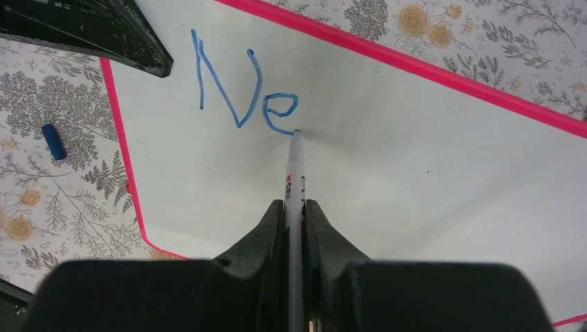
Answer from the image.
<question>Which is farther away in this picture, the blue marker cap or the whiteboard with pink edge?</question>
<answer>The blue marker cap is farther.</answer>
